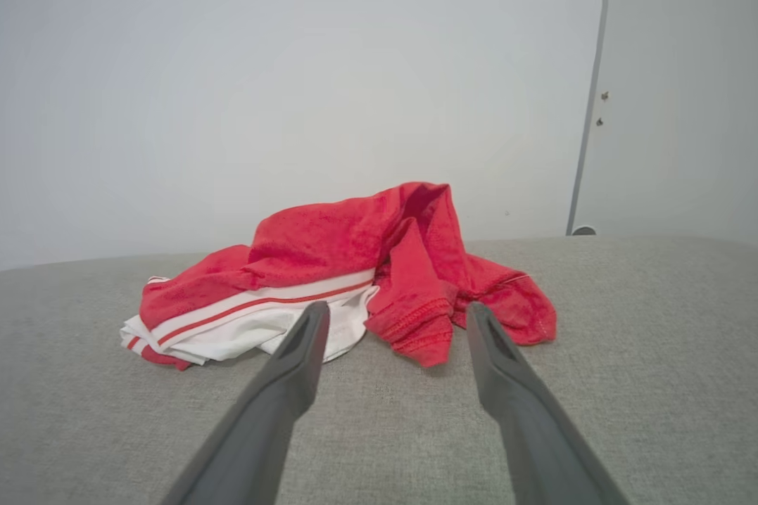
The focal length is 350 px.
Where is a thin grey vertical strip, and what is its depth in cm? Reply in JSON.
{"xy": [592, 92], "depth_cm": 48.8}
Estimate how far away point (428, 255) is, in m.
0.259
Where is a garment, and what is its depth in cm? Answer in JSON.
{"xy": [380, 240], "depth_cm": 25.7}
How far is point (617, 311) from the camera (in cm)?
26.0
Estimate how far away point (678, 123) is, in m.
0.513
